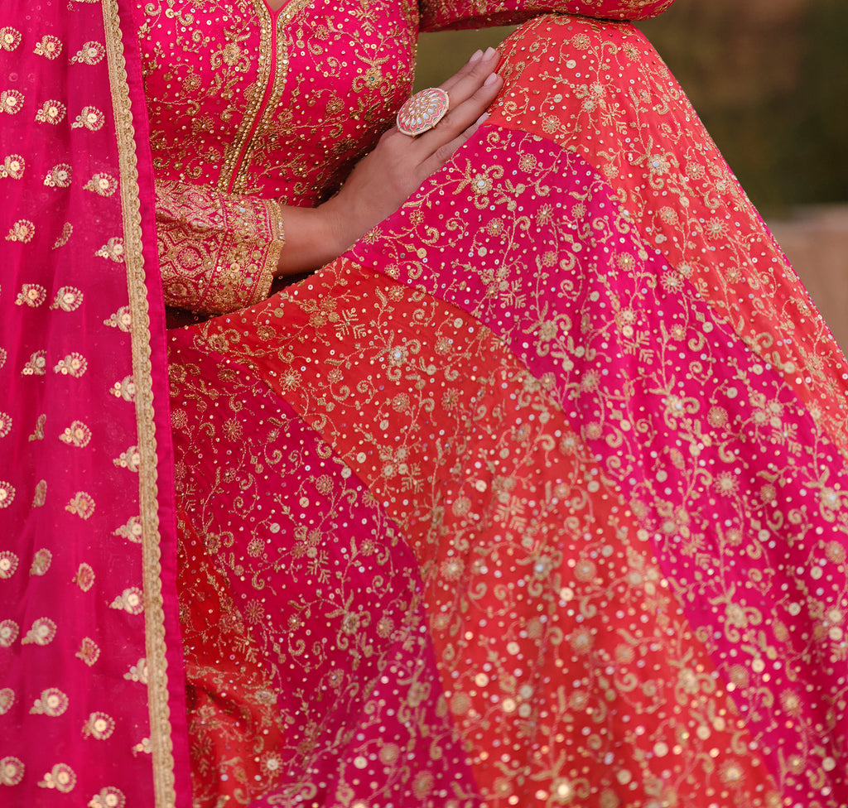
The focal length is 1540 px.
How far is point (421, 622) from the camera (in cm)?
89.9
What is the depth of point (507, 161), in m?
0.99
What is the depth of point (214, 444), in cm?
103.3
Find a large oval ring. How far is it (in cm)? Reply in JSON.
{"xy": [422, 111], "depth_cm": 109.2}
